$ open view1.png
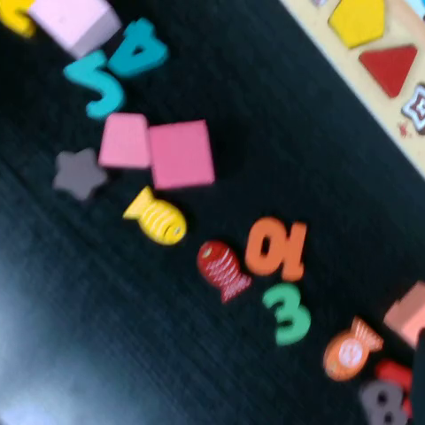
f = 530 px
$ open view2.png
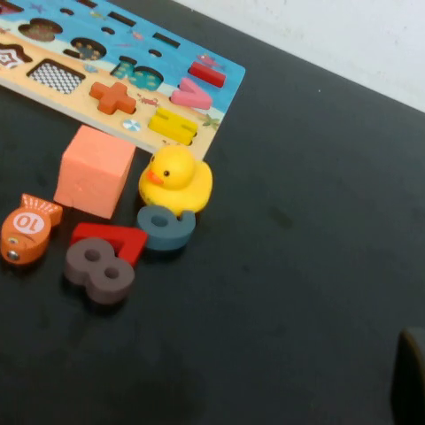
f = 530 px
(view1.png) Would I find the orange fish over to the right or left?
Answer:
Right.
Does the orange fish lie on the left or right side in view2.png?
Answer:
Left.
